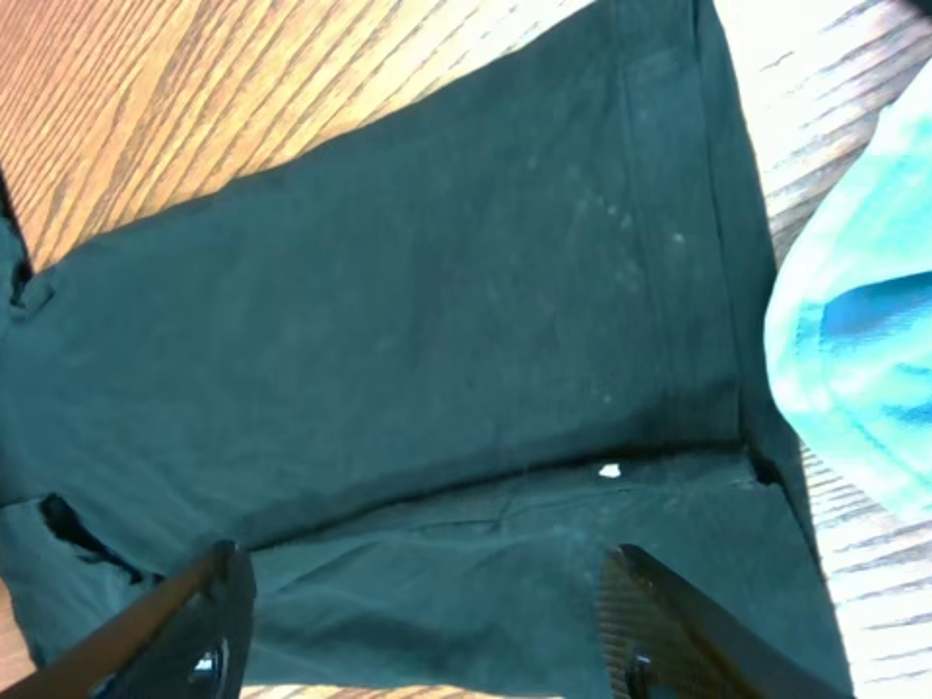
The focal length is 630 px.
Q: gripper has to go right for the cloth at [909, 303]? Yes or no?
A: Yes
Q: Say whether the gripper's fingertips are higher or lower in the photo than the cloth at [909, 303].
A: Lower.
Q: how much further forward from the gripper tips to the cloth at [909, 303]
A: Approx. 8 centimeters.
